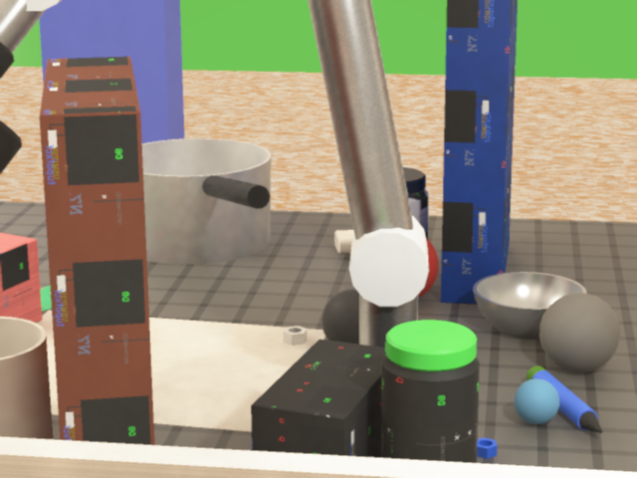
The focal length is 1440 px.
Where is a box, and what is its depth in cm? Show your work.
Pixel: (323, 403)
Opposite edges: (262, 393), (380, 400)
Apparent size = sqrt((380 - 262)^2 + (400 - 393)^2) = 118 px
Real size: about 8.6 cm
Depth = focal length * real size / apparent size = 1440 * 8.6 / 118 = 104.9 cm
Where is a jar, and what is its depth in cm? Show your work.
Pixel: (430, 392)
Opposite edges: (381, 389), (478, 392)
Apparent size = sqrt((478 - 381)^2 + (392 - 389)^2) = 97 px
Real size: about 6.5 cm
Depth = focal length * real size / apparent size = 1440 * 6.5 / 97 = 96.5 cm
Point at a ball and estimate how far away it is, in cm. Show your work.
Pixel: (536, 401)
Opposite edges: (514, 401), (558, 401)
Apparent size = 558 - 514 = 44 px
Real size: about 3.4 cm
Depth = focal length * real size / apparent size = 1440 * 3.4 / 44 = 111.3 cm
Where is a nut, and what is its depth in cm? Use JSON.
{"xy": [487, 448], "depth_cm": 105.7}
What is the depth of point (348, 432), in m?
0.960
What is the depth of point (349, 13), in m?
1.043
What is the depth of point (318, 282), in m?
1.444
